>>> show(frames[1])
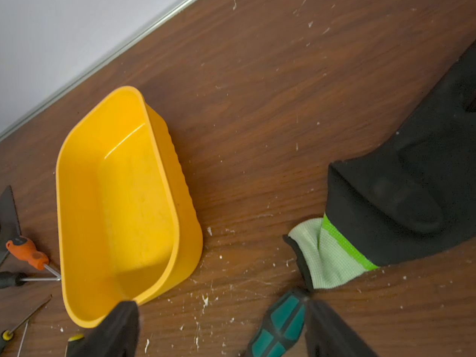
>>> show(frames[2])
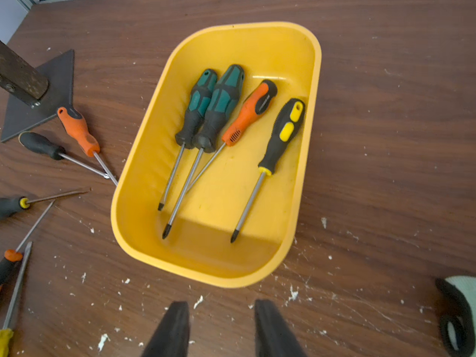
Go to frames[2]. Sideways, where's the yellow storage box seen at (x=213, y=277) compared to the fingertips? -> 4 mm left
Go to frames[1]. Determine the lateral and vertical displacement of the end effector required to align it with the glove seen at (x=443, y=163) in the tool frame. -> 166 mm right / 10 mm up
